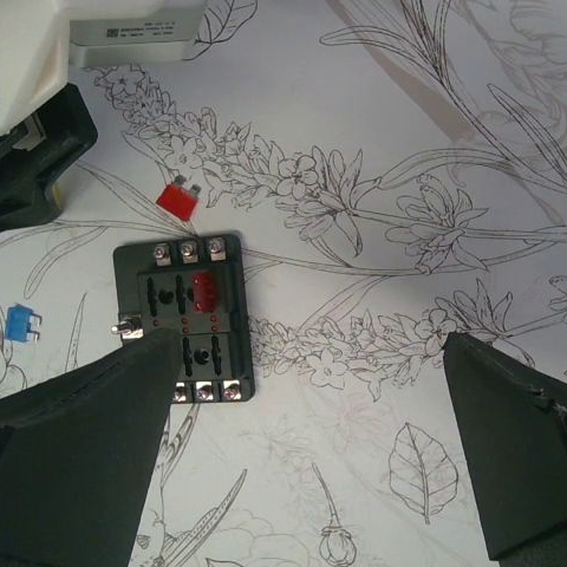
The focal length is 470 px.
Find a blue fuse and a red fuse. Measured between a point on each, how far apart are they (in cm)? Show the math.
Blue fuse: pixel (20, 318), depth: about 26.1 cm
Red fuse: pixel (177, 200), depth: about 23.8 cm
Offset across the image: about 11.5 cm
Depth offset = 26.1 - 23.8 = 2.3 cm
Straight-line distance = sqrt(offset across the image^2 + depth offset^2) = sqrt(11.5^2 + 2.3^2) = 11.7 cm
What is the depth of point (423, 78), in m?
0.21
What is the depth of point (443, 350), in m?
0.22
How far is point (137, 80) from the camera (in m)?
0.24
